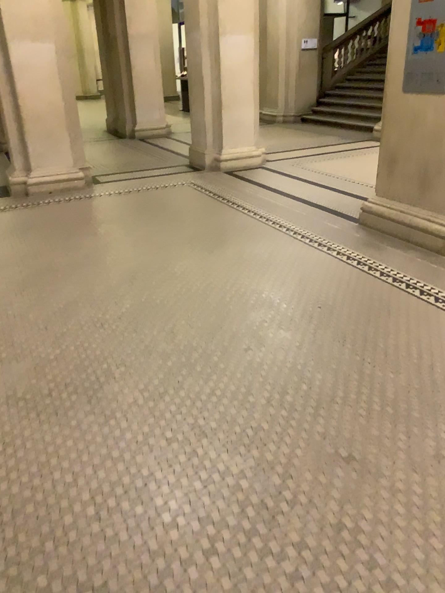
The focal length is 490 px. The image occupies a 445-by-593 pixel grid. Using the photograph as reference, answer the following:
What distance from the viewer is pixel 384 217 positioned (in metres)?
4.44

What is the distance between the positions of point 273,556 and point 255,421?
0.66 metres

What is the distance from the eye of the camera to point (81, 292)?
3518mm

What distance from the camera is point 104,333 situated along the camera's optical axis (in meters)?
2.96

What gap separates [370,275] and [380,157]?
1249mm

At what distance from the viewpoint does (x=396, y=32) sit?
12.6ft

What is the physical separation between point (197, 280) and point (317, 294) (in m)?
0.88

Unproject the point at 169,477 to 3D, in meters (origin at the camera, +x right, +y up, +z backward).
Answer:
(-0.20, -0.73, -1.92)

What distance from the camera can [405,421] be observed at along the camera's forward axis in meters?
2.17

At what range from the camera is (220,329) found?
2.96 m

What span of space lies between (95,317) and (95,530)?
5.34 ft

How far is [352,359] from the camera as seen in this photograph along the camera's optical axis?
2639 mm

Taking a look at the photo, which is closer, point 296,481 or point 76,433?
point 296,481

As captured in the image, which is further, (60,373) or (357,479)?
(60,373)

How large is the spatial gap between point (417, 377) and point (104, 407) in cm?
154

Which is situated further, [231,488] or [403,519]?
[231,488]

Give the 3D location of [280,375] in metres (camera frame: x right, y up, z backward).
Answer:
(0.30, -0.44, -2.52)

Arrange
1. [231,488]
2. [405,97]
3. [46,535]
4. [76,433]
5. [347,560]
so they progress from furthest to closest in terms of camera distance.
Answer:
[405,97]
[76,433]
[231,488]
[46,535]
[347,560]

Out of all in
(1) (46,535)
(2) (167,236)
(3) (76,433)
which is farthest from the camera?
(2) (167,236)

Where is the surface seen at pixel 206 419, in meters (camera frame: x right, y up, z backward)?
(-0.07, -0.58, -2.22)

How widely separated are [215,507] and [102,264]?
8.55ft

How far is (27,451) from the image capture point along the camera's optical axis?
2.07m

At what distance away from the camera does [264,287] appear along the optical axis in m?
3.50
